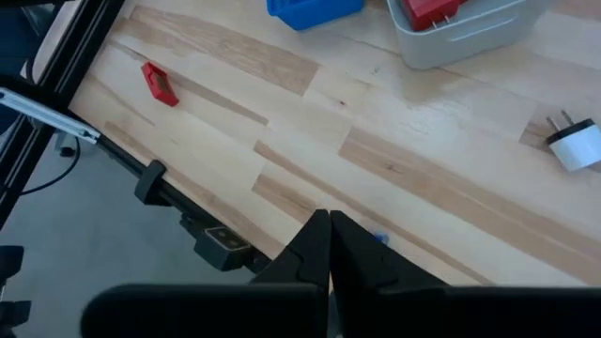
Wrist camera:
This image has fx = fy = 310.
A person facing the same way as the camera: which side of the white plug is the red block @ (155, 76) on for them, right or left? Format: JSON
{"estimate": "left"}
If the image were mirrored left-to-right, which side would the red block @ (155, 76) be on relative to the white plug, left or right? Format: JSON
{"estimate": "right"}
Which of the white plug or the red block @ (155, 76) could the wrist camera touch with a longer straight move? Format: JSON
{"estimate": "the red block"}
With two side-by-side cameras at this spot, which would have the smaller pixel offset between views: the red block @ (155, 76) or the white plug? Format: JSON
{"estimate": "the red block"}
